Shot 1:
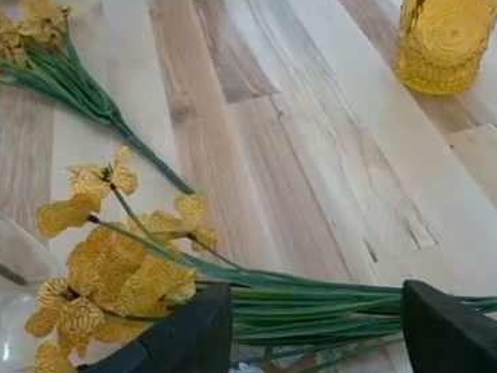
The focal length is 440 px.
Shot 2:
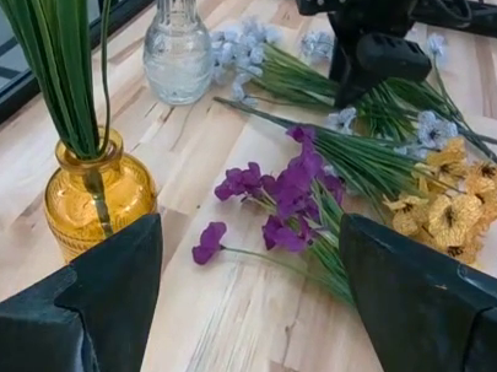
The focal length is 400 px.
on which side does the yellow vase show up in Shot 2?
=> Left.
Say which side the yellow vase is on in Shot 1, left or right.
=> Right.
